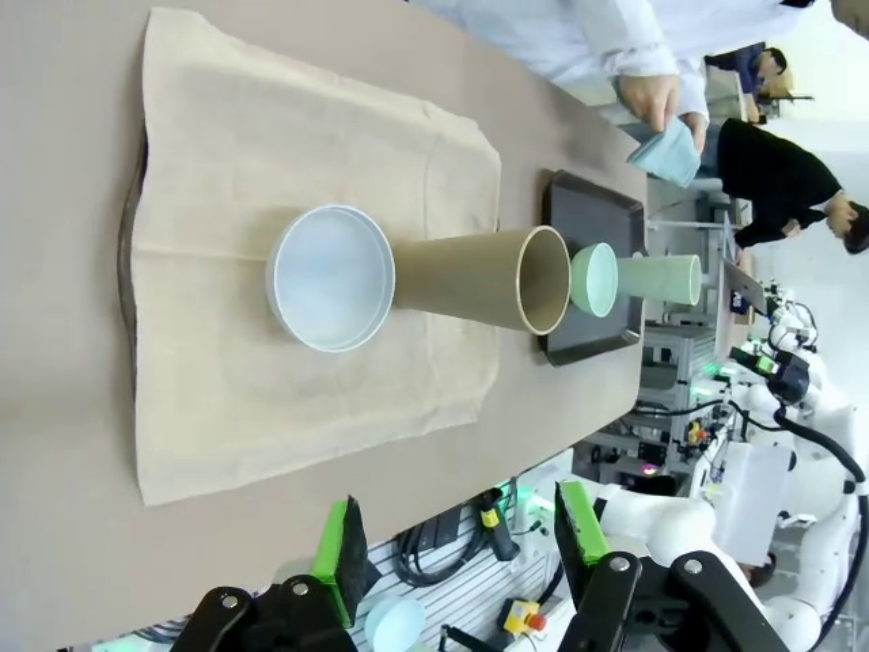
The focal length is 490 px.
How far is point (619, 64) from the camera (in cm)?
54.6
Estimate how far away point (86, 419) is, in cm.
28.8
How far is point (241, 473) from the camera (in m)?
0.386
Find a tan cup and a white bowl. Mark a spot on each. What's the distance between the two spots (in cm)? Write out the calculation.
Tan cup: at (505, 279), depth ≈ 35.9 cm
White bowl: at (330, 270), depth ≈ 41.3 cm
Difference across the image ≈ 14.1 cm
Depth difference = 41.3 − 35.9 = 5.4 cm
Total distance = √(difference across the image² + depth difference²) = √(14.1² + 5.4²) = 15.1 cm
